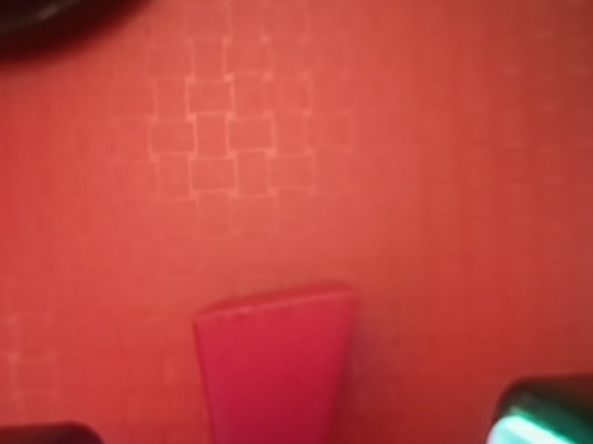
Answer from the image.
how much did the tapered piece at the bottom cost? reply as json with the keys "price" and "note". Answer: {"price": null, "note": "can't tell the price from a photo"}
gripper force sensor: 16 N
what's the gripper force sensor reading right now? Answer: the gripper force sensor reads 16 N.
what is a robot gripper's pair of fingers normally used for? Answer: they're normally used for grasping and holding objects.
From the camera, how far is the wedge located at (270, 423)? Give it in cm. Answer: 7.6 centimeters
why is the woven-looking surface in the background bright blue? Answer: it isn't blue, the woven-looking surface is red.
